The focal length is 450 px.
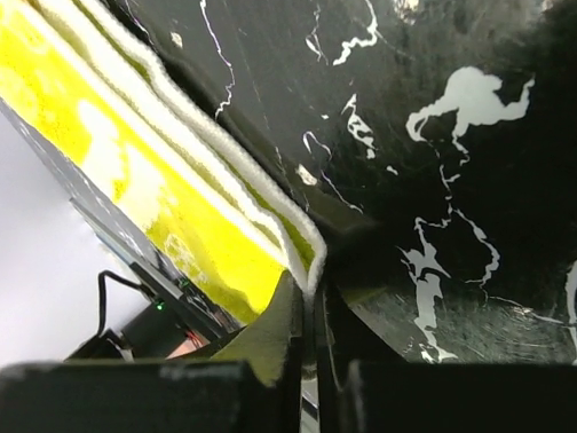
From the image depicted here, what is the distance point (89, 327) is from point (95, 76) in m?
0.809

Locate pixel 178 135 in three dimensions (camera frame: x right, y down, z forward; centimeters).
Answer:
(-3.3, -2.4, 13.8)

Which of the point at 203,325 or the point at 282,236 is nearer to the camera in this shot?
the point at 282,236

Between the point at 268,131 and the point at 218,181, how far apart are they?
1.27 inches

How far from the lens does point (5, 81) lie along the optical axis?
0.225 metres

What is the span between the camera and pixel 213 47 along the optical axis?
4.20 inches

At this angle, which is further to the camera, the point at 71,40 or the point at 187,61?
the point at 71,40

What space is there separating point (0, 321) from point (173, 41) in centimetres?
78.2

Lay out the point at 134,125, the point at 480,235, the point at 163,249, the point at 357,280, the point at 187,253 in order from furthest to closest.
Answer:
the point at 163,249
the point at 187,253
the point at 134,125
the point at 357,280
the point at 480,235

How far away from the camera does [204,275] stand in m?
0.207

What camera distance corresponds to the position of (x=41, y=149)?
0.537m

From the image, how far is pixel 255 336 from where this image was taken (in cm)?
9.1

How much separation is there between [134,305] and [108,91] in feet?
2.560

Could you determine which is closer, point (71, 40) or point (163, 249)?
point (71, 40)

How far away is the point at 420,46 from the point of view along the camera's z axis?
0.064 meters

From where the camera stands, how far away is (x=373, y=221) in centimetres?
10.4

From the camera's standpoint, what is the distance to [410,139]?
7.8 cm

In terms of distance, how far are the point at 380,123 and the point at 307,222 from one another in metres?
0.049

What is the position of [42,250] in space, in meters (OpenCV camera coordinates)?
(-0.395, 0.055, 0.741)

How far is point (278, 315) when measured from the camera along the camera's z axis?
102mm

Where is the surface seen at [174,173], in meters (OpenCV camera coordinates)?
(-0.039, -0.015, 0.158)

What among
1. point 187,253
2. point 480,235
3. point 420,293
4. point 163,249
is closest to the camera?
point 480,235

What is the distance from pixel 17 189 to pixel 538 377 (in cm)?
76.6
